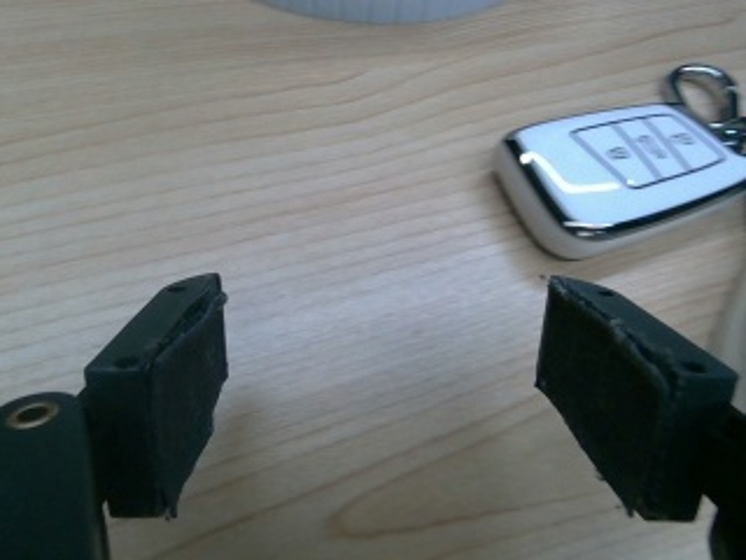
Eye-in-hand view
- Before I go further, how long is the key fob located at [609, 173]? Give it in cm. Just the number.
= 6.4
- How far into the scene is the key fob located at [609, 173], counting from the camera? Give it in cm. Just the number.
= 13.5
